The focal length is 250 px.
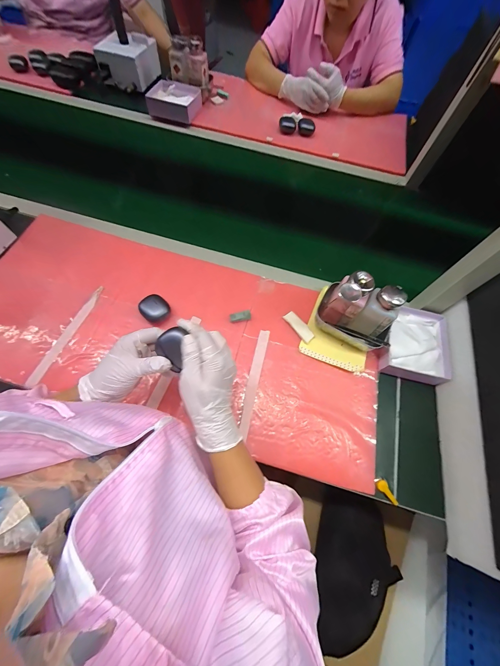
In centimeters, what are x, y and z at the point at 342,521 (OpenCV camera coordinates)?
(19.0, 38.9, 52.2)

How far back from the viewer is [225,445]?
302 millimetres

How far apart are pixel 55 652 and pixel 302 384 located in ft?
1.33

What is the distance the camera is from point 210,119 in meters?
0.88

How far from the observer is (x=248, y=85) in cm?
88.2

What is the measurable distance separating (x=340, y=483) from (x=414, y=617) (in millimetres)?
454

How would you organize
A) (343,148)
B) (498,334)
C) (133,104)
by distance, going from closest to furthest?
(498,334) < (343,148) < (133,104)

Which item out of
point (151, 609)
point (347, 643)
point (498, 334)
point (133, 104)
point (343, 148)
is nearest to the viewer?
point (151, 609)

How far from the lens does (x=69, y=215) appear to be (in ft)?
2.00

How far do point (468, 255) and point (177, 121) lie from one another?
2.959ft

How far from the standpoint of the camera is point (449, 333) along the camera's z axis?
478mm

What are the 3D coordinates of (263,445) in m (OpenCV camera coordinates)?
(0.023, 0.184, 0.416)

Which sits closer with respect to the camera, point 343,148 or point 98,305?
point 98,305

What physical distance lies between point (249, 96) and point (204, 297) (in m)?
0.85

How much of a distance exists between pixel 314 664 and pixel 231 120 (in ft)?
4.16

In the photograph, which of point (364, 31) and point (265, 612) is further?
point (364, 31)

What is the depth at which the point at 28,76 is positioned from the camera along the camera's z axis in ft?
2.78

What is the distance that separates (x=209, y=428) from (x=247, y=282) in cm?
33.1

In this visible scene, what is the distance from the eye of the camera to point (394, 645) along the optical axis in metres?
0.54

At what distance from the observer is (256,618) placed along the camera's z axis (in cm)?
16.3

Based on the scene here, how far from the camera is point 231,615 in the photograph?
0.540ft

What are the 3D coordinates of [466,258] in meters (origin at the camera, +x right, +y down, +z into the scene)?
(0.358, -0.123, 0.417)
